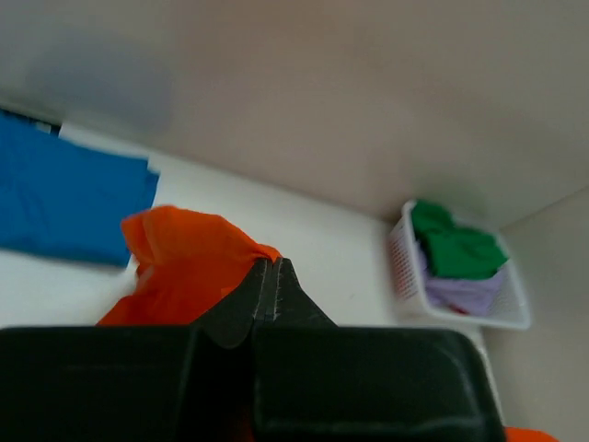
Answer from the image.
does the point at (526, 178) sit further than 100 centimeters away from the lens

no

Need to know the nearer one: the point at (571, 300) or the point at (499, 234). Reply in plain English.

Between the point at (571, 300) and the point at (499, 234), the one closer to the camera is the point at (571, 300).

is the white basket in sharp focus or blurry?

blurry

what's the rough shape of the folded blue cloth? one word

rectangular

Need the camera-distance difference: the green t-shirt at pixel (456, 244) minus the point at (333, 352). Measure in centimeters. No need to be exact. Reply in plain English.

The depth of the green t-shirt at pixel (456, 244) exceeds that of the point at (333, 352) by 81 centimeters.

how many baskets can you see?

just one

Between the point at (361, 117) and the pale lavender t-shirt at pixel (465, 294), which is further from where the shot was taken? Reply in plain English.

Ranking the pale lavender t-shirt at pixel (465, 294) and the point at (361, 117) by depth, the farther comes out as the pale lavender t-shirt at pixel (465, 294).

